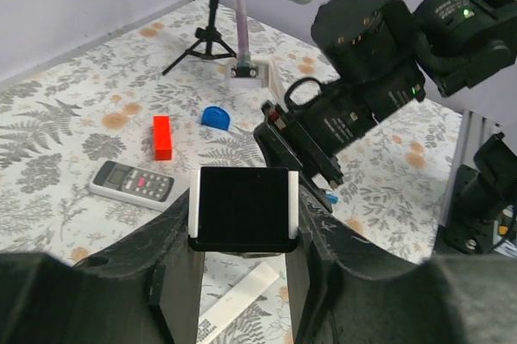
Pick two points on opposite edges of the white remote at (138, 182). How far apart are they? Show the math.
Real size ~ 5.1 cm
Endpoints: (134, 204), (142, 169)
Size in the image = sqrt((142 - 134)**2 + (204 - 169)**2) = 36 px
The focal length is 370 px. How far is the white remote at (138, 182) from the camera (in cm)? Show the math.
Depth = focal length * real size / size in the image = 370 * 5.1 / 36 = 52.4 cm
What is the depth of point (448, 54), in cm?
30.7
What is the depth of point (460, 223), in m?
0.583
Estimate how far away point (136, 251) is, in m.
0.079
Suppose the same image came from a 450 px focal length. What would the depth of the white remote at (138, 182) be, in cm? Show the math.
Depth = focal length * real size / size in the image = 450 * 5.1 / 36 = 63.8 cm
